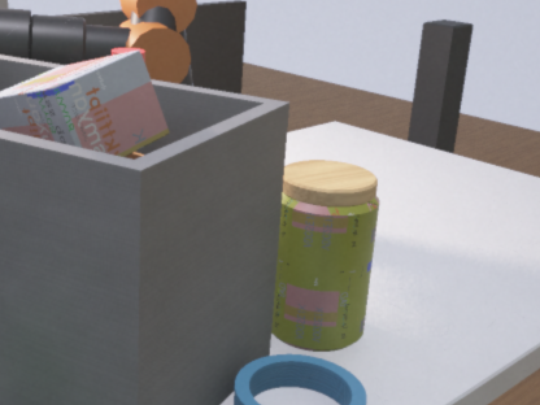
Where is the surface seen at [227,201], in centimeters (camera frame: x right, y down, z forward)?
(-2.9, 0.0, 55.9)

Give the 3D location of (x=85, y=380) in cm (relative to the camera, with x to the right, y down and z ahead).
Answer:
(-12.0, 11.6, 51.9)

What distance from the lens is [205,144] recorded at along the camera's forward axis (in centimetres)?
51.3

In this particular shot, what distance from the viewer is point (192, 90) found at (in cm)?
64.0

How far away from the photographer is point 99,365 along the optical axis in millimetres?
509

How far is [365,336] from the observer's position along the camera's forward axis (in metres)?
0.74

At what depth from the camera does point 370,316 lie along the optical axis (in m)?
0.78

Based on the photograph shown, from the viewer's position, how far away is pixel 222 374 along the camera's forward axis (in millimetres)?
615

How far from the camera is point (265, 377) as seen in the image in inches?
25.23

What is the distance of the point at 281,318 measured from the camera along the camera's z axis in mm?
706

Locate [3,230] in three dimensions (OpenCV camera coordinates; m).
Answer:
(-0.172, 0.018, 0.512)

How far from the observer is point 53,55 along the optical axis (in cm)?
81.2
